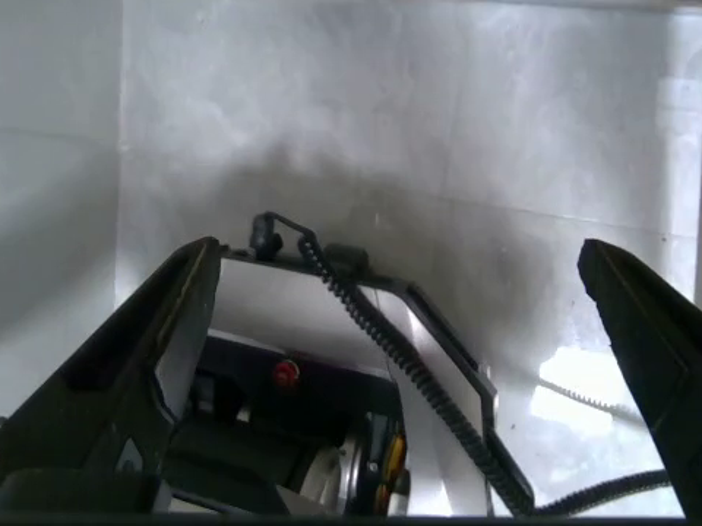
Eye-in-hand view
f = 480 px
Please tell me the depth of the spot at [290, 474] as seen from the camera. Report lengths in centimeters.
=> 42.8
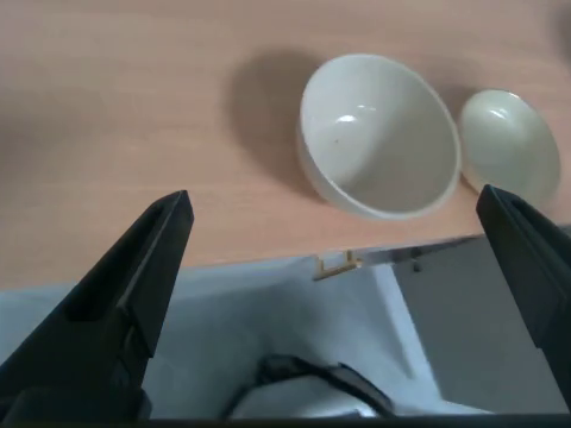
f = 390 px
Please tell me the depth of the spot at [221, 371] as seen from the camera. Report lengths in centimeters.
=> 99.1
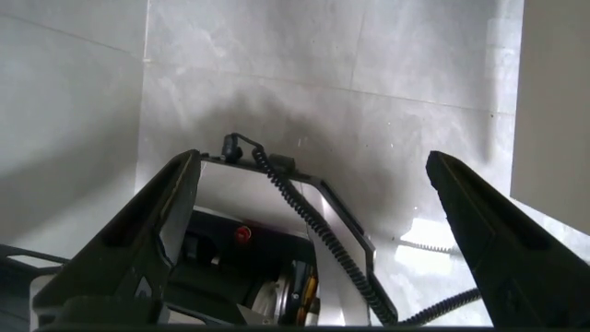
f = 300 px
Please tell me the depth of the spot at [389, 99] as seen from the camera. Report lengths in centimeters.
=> 69.2
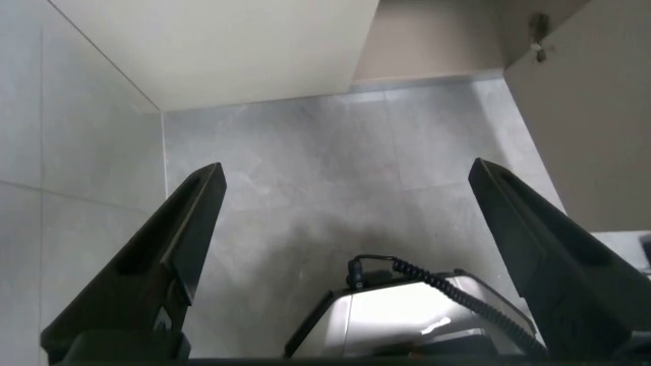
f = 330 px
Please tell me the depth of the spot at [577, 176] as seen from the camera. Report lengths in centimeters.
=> 67.5
